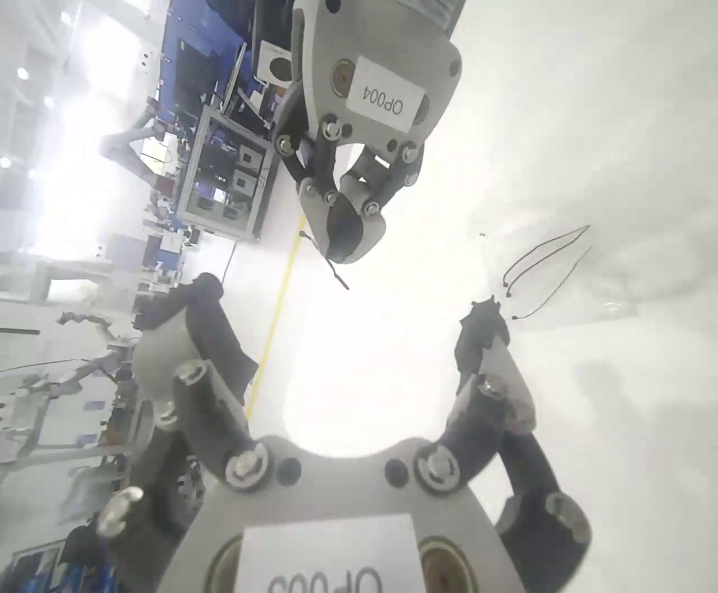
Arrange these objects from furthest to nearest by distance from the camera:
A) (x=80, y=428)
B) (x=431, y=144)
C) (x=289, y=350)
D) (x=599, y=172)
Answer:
(x=80, y=428)
(x=289, y=350)
(x=431, y=144)
(x=599, y=172)

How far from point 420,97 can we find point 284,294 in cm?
233.2

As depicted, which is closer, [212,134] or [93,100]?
[212,134]

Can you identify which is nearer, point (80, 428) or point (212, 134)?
point (212, 134)

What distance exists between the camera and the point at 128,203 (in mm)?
4517

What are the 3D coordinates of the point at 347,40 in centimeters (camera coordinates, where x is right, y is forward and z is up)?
(0.1, 9.5, 9.7)

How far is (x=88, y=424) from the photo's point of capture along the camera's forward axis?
133.61 inches

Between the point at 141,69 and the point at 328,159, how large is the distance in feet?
21.329

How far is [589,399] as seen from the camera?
8.67 inches

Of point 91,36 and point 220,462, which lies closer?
point 220,462

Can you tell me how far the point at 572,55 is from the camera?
0.284 m

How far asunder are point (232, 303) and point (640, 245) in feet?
13.007

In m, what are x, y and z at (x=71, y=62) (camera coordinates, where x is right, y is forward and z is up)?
(-4.266, 3.899, 3.619)

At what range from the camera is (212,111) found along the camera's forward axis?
266.5 centimetres

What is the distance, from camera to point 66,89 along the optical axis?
3.961 metres

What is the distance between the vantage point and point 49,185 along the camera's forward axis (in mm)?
4030

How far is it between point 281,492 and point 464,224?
370mm

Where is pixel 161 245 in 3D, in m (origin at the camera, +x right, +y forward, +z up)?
(-3.464, 4.716, 0.930)

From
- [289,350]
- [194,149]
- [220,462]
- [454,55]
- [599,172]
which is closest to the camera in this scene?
[220,462]

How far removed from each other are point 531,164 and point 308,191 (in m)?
0.304

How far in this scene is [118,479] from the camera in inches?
126.23

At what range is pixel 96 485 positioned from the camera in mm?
3112

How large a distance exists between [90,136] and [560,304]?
21.511 ft
